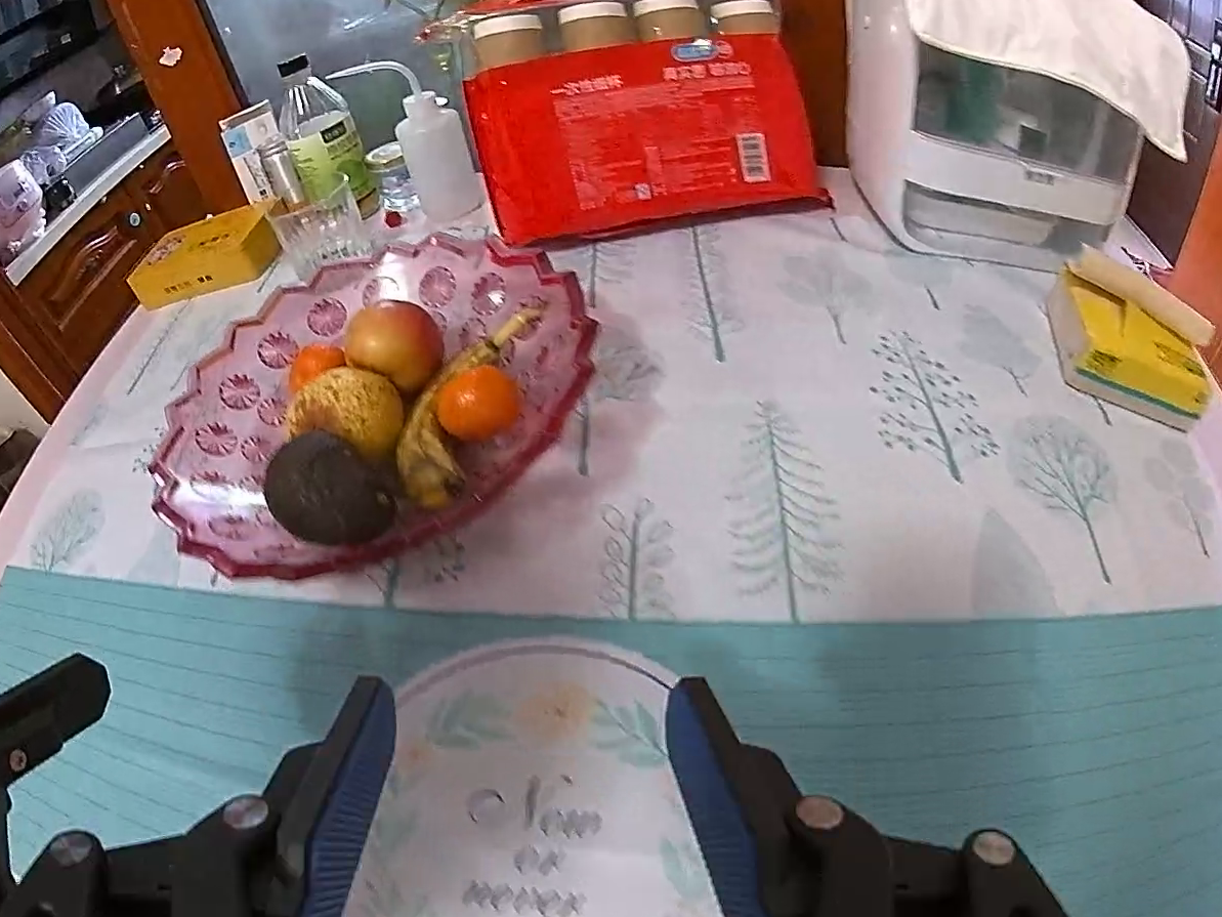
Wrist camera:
Moving the small orange located at (478, 402) over to the yellow box located at (228, 249) requires a horizontal shift in the frame to the left.
Pushing the small orange located at (478, 402) to the yellow box located at (228, 249) moves it, in depth from the camera, farther
In this shot, the vertical image direction of the small orange located at (478, 402) with respect to the yellow box located at (228, 249) is down.
